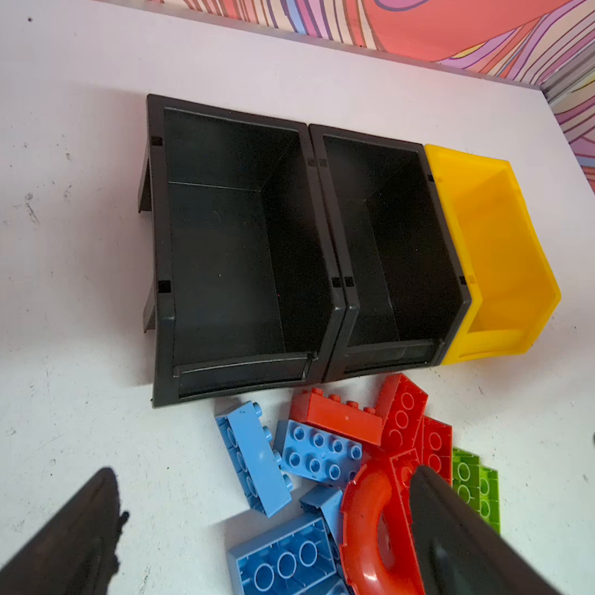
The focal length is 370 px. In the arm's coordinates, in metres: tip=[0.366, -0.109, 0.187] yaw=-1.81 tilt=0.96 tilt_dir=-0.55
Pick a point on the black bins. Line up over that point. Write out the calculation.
Black bins: at (161, 229)
Spot straight below the gripper: (158, 471)
Gap right in the picture ≈ -0.024 m
Gap up in the picture ≈ 0.122 m
Picture right, in the arm's axes = (cos(yaw), sin(yaw)) = (cos(-1.81), sin(-1.81)) = (-0.237, -0.972)
Picture up, in the arm's axes = (-sin(yaw), cos(yaw)) = (0.972, -0.237)
Move = gap right × picture right + gap up × picture up = -0.024 × (-0.237, -0.972) + 0.122 × (0.972, -0.237) = (0.124, -0.006) m
Goal = tip + move = (0.366, -0.109) + (0.124, -0.006) = (0.490, -0.115) m
Distance to move = √(0.124² + (-0.006)²) = 0.124 m
Lined up to begin with (within 0.02 m)? 0.124 ≥ 0.02, so no
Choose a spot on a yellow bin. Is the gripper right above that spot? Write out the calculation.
Yellow bin: at (499, 243)
Spot straight below the gripper: (158, 471)
Gap right in the picture ≈ 0.325 m
Gap up in the picture ≈ 0.201 m
Picture right, in the arm's axes = (cos(yaw), sin(yaw)) = (cos(-1.81), sin(-1.81)) = (-0.237, -0.972)
Picture up, in the arm's axes = (-sin(yaw), cos(yaw)) = (0.972, -0.237)
Move = gap right × picture right + gap up × picture up = 0.325 × (-0.237, -0.972) + 0.201 × (0.972, -0.237) = (0.118, -0.364) m
Goal = tip + move = (0.366, -0.109) + (0.118, -0.364) = (0.484, -0.473) m
Distance to move = √(0.118² + (-0.364)²) = 0.383 m
Lined up (within 0.02 m)? 0.383 ≥ 0.02, so no
